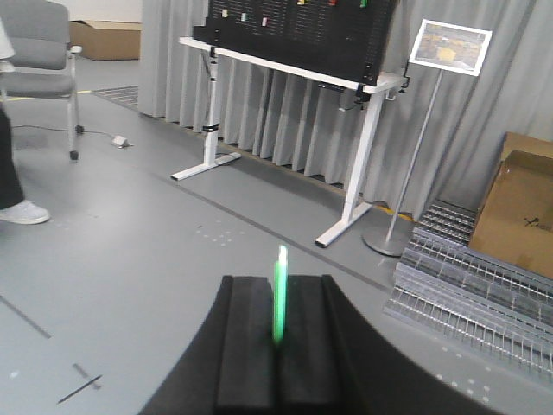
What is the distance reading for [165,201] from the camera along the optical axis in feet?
7.805

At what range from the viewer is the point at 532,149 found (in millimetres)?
2041

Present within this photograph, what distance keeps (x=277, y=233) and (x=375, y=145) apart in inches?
34.37

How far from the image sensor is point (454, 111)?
233.0 centimetres

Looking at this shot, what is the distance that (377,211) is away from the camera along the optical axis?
2.671m

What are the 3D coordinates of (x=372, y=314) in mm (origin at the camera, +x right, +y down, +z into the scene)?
(409, 506, 1785)

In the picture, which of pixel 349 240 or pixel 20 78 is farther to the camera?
pixel 20 78

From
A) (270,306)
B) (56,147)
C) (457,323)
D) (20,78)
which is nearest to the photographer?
(270,306)

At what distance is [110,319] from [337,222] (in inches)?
50.89

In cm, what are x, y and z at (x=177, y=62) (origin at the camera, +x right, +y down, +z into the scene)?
(-75.7, -101.6, 334.3)

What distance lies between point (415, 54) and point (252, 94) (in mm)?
1380

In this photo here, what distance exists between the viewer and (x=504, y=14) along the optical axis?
212.7cm

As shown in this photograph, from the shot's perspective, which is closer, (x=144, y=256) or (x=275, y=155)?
(x=144, y=256)

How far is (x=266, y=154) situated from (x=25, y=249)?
1.686m

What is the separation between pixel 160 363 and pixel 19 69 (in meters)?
2.332

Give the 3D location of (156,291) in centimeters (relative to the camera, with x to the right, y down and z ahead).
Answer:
(-46.9, 39.4, 170.5)

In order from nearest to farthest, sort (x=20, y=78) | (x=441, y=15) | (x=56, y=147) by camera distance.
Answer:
(x=441, y=15), (x=20, y=78), (x=56, y=147)

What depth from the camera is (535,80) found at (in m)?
2.188

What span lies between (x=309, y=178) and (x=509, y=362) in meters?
1.620

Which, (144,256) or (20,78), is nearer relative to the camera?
(144,256)

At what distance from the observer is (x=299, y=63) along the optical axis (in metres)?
2.034

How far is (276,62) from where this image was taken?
6.821ft

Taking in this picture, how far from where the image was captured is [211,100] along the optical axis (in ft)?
8.704
